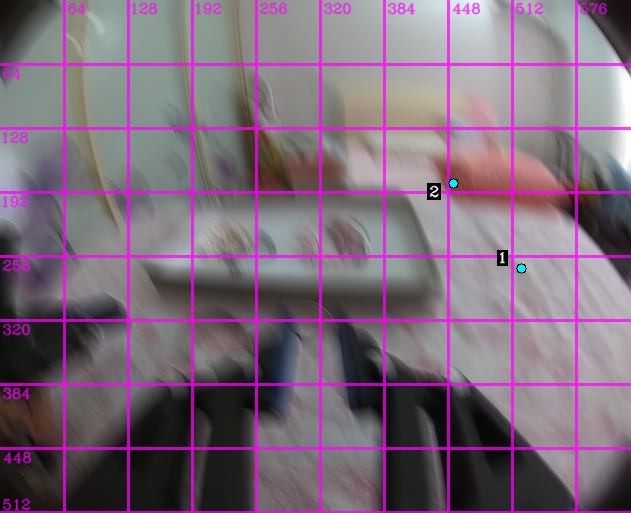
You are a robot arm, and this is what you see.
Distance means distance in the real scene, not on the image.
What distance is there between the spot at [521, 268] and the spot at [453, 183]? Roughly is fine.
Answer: 109 cm
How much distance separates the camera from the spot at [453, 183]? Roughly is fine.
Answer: 112 cm
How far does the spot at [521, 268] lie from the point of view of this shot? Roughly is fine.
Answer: 23 cm
